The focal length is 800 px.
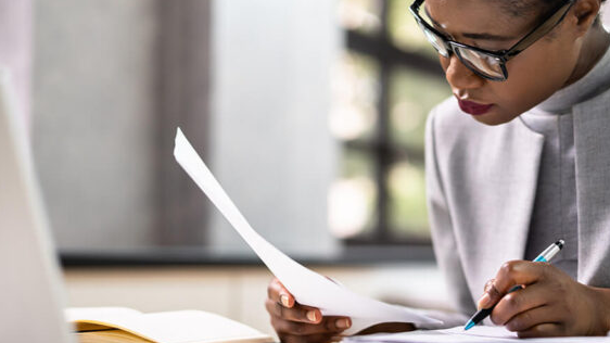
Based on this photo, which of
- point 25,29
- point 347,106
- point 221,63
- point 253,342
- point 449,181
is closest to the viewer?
point 253,342

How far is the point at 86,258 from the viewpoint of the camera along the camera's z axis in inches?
87.8

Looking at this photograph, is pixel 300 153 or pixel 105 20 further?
pixel 300 153

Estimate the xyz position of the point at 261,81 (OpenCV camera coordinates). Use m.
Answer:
(-0.19, -0.38, 3.43)

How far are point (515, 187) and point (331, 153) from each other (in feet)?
7.97

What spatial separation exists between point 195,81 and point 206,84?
45 mm

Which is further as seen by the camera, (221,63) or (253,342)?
(221,63)

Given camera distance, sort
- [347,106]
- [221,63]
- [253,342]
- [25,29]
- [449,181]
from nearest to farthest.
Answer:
1. [253,342]
2. [449,181]
3. [25,29]
4. [221,63]
5. [347,106]

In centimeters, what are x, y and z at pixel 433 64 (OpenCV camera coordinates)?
(82, -68, 510)

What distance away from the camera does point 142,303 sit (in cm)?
237

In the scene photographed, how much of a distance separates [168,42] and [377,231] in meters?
1.97

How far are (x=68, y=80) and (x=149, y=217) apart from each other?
0.63m

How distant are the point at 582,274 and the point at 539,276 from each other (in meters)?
0.35

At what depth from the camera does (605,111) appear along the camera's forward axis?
1.23 meters

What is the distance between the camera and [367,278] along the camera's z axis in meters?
3.51

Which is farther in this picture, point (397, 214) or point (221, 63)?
point (397, 214)

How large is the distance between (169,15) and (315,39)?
80 centimetres

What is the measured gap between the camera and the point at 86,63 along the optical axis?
288 centimetres

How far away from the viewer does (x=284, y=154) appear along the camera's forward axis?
11.5 feet

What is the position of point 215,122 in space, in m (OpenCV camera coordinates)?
(-0.35, -0.19, 3.17)

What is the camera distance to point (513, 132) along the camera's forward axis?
1403 millimetres

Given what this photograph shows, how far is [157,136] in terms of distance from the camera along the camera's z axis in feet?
10.3

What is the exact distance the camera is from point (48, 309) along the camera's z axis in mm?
548
